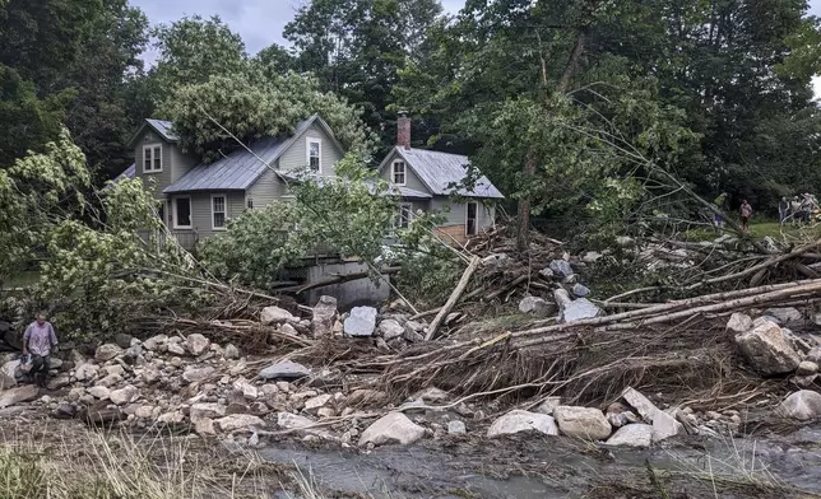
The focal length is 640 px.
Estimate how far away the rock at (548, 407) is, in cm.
720.3
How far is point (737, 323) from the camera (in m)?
7.590
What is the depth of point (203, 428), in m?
7.150
